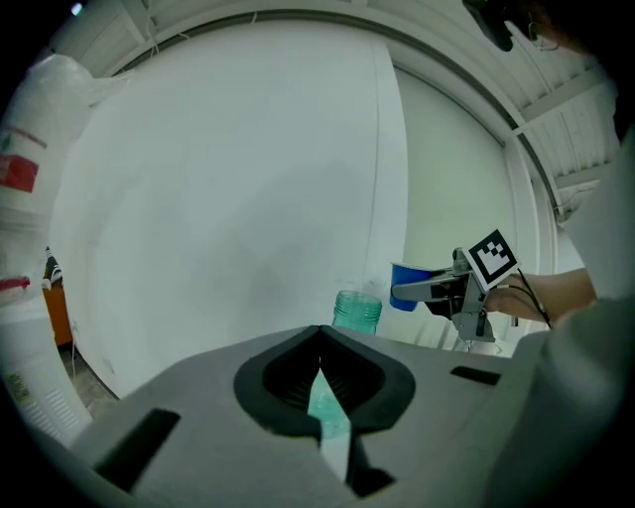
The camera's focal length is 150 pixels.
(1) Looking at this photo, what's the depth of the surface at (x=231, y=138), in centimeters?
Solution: approx. 29.6 centimeters
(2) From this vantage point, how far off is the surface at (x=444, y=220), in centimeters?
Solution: approx. 53.8 centimeters
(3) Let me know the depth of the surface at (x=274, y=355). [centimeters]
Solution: approx. 6.5 centimeters
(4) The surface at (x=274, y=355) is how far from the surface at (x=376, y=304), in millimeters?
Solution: approx. 157 millimeters
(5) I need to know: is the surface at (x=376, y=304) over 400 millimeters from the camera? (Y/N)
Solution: N
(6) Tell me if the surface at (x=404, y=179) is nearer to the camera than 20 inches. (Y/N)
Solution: Y
